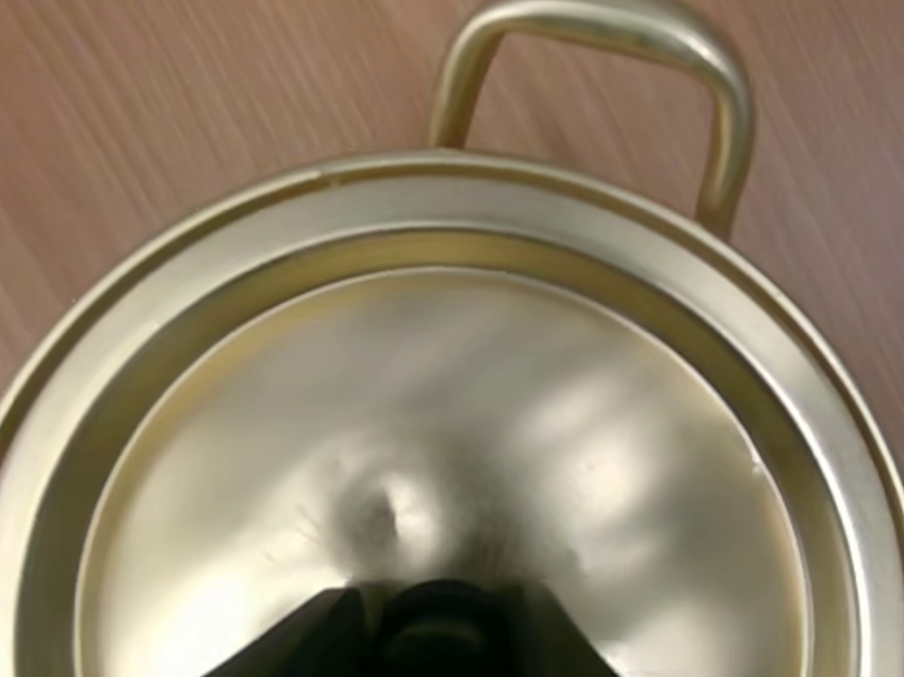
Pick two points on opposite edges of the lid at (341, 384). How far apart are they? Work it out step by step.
True span ≈ 15.0 cm
Opposite edges: (31, 361), (873, 425)
Span in the image = √((873 - 31)² + (425 - 361)²) = 844 px
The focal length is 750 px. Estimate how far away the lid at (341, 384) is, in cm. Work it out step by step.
Distance from the camera = focal length · true span / span in the image = 750 · 15.0 / 844 = 13.3 cm
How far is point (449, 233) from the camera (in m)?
0.14
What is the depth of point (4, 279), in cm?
21.0
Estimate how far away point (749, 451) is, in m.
0.14
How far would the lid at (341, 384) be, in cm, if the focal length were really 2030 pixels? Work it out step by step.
Distance from the camera = focal length · true span / span in the image = 2030 · 15.0 / 844 = 36.1 cm
